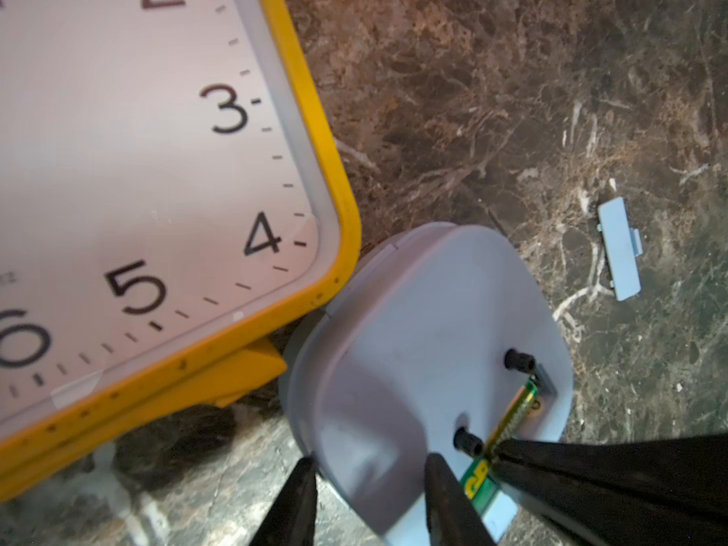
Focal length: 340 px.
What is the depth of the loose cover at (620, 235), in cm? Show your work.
Physical size ~ 6.1 cm
Endpoints: (612, 199), (634, 296)
Size in the image = sqrt((634 - 612)**2 + (296 - 199)**2) = 99 px
Distance = focal length * physical size / size in the image = 340 * 6.1 / 99 = 20.9 cm
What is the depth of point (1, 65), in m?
0.06
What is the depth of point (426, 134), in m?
0.14
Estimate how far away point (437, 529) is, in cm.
8.1
